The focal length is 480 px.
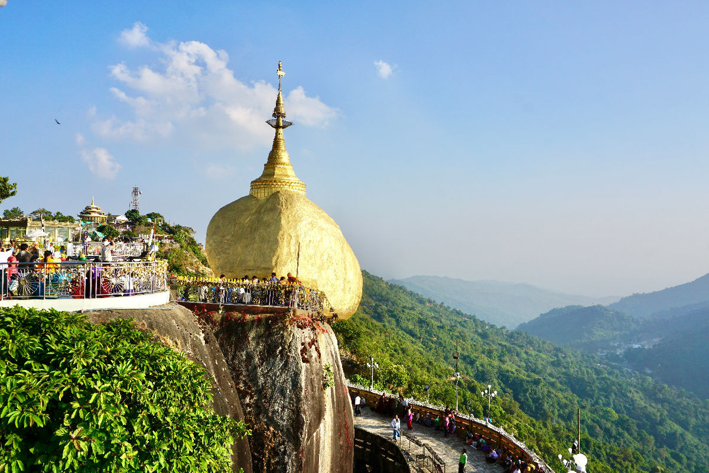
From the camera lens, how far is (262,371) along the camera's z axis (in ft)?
49.3

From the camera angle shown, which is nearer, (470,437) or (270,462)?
(270,462)

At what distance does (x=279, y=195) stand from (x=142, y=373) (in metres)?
13.5

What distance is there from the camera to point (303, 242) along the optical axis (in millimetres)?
18953

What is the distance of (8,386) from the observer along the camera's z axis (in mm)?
6172

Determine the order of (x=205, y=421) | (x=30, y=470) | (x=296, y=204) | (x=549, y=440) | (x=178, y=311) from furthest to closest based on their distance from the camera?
(x=549, y=440) → (x=296, y=204) → (x=178, y=311) → (x=205, y=421) → (x=30, y=470)

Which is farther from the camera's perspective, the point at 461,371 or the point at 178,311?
the point at 461,371

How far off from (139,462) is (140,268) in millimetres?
7130

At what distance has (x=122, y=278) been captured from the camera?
12.5m

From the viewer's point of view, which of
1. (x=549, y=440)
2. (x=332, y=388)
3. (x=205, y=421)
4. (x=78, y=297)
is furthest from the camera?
(x=549, y=440)

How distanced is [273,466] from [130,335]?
24.9ft

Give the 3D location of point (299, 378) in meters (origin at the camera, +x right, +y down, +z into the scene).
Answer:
(-1.71, 4.42, 15.03)

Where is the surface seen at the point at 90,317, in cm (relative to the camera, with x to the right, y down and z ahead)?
(-587, 179, 1069)

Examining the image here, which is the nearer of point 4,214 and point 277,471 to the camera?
point 277,471

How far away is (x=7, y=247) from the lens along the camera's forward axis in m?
20.0

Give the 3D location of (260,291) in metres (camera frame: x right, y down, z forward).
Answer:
(-3.33, 1.95, 17.05)

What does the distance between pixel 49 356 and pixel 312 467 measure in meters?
9.91

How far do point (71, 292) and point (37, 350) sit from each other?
496cm

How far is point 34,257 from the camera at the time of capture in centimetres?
1259

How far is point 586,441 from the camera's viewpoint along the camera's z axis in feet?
198

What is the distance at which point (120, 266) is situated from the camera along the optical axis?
12.5 metres

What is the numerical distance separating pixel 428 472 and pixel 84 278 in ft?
46.9

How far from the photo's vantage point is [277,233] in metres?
18.8
